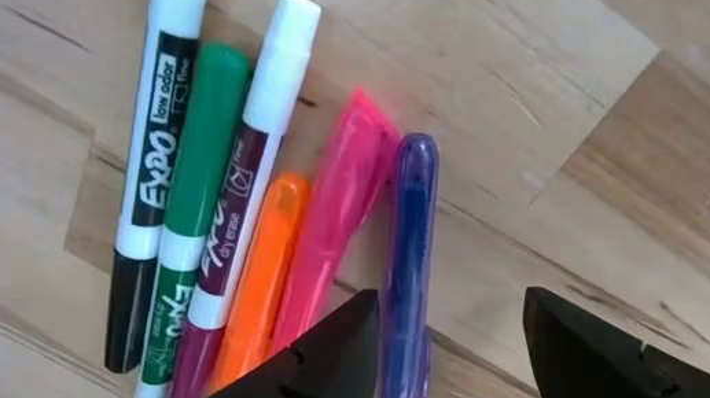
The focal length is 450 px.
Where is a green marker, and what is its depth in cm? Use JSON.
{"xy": [216, 104], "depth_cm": 9.9}
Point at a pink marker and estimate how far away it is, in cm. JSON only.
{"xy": [361, 144], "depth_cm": 10.2}
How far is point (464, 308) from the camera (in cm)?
12.4
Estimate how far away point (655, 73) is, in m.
0.092
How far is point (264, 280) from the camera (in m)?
0.117
